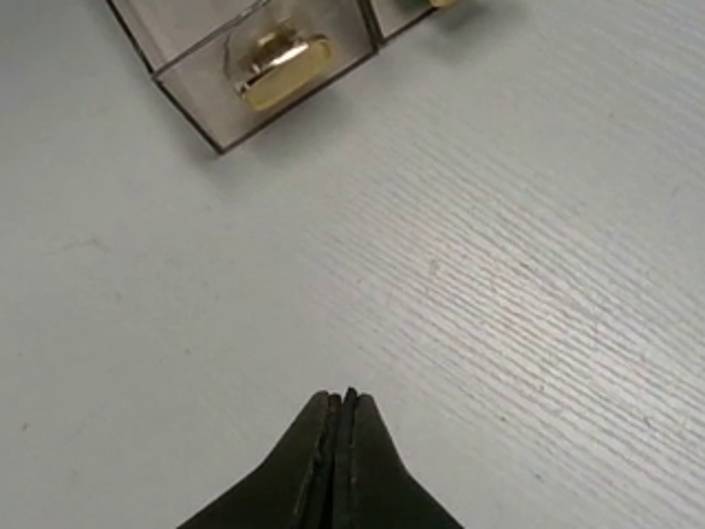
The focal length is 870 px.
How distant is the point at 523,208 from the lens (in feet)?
1.07

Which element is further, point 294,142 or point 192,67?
point 294,142

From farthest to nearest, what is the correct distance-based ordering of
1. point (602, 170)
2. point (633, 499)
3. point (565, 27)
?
point (565, 27) → point (602, 170) → point (633, 499)

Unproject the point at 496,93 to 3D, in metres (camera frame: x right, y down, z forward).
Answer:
(0.057, -0.067, 0.342)

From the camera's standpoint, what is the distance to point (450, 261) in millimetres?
325

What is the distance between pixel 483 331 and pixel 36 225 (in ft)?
0.63

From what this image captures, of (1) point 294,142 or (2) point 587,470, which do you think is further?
(1) point 294,142

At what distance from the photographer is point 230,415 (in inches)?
12.77

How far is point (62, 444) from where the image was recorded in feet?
1.10

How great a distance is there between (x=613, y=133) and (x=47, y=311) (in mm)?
235

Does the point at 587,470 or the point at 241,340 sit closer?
the point at 587,470

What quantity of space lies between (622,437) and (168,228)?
0.633ft

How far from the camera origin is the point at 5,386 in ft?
1.14

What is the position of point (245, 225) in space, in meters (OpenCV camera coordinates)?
(-0.042, -0.015, 0.347)

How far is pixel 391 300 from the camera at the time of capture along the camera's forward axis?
1.067ft

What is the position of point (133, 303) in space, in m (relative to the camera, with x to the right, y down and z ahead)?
(-0.087, 0.016, 0.346)

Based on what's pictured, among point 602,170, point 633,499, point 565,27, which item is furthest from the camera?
point 565,27

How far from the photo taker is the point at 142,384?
1.100ft

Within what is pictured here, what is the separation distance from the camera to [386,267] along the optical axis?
33.0 centimetres

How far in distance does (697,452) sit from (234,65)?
210 millimetres

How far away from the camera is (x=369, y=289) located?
12.93 inches

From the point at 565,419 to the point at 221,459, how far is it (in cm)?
12.7

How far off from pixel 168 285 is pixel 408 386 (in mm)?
105
